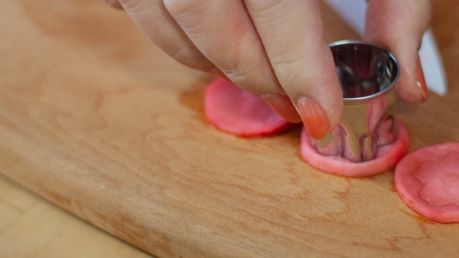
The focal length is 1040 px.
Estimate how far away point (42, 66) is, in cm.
35.8
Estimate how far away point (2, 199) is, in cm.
32.2
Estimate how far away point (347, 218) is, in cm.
29.4
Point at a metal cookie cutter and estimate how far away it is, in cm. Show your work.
Location: (363, 101)
Edges: (356, 162), (370, 44)
Size in the image = sqrt((370 - 356)^2 + (162 - 44)^2) = 119 px
Actual size ≈ 3.6 cm
Distance = focal length * actual size / size in the image = 1040 * 3.6 / 119 = 31.5 cm
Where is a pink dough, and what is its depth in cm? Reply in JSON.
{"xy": [452, 182], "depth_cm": 30.2}
